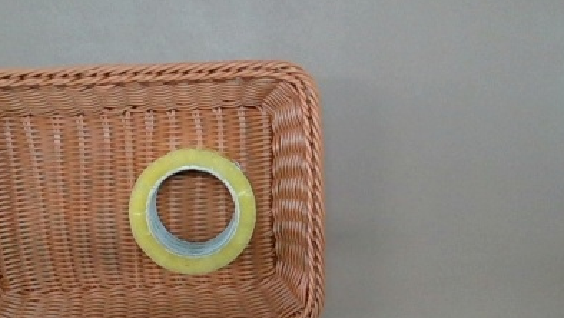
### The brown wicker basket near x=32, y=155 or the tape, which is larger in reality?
brown wicker basket

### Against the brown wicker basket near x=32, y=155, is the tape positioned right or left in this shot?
right

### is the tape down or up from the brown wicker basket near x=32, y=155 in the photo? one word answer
down

